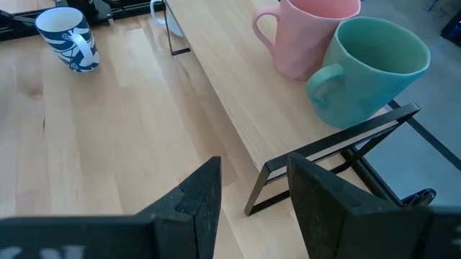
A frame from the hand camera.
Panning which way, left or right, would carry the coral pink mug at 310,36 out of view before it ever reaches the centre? left
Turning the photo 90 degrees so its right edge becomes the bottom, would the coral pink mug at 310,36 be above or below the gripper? below
